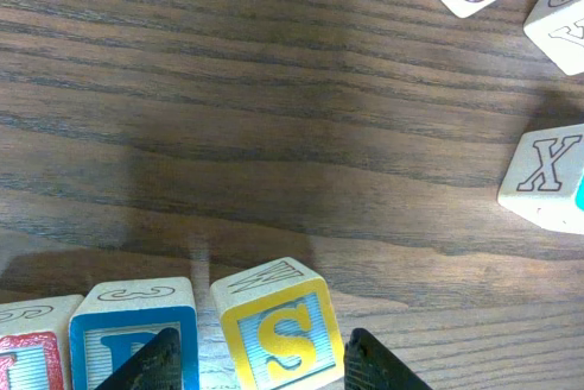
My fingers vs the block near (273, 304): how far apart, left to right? Right by 0.5 centimeters.
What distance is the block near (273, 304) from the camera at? 10.0 centimeters.
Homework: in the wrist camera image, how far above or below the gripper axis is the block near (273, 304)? Up by 0.7 centimeters.
